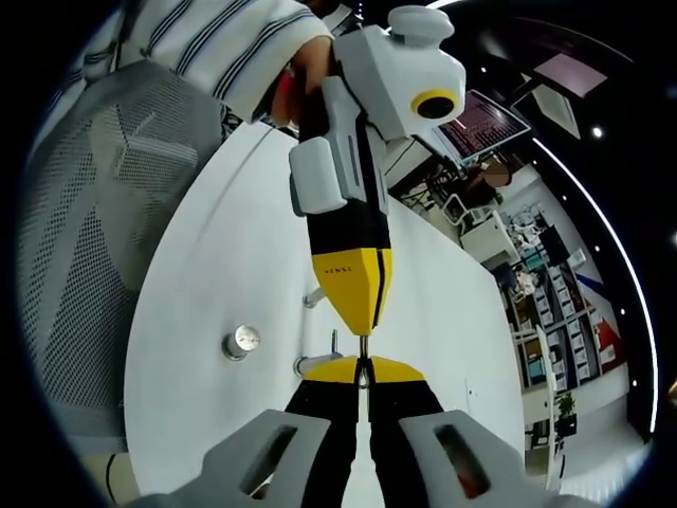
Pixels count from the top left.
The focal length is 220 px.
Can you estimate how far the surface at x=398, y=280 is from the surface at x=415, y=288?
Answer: 5.0 cm
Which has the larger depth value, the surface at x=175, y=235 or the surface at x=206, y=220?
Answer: The surface at x=206, y=220
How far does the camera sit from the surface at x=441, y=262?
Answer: 57.4 cm
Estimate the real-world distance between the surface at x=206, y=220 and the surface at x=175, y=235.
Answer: 4.5 cm
